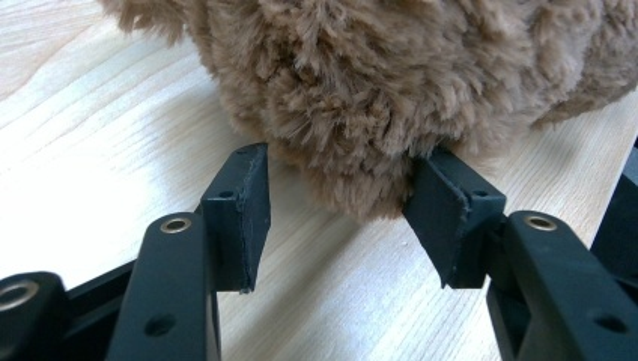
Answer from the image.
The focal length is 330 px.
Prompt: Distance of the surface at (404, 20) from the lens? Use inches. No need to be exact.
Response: About 3 inches.

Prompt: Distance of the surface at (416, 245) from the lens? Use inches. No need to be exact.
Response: About 6 inches.

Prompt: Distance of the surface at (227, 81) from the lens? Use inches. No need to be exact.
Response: About 4 inches.

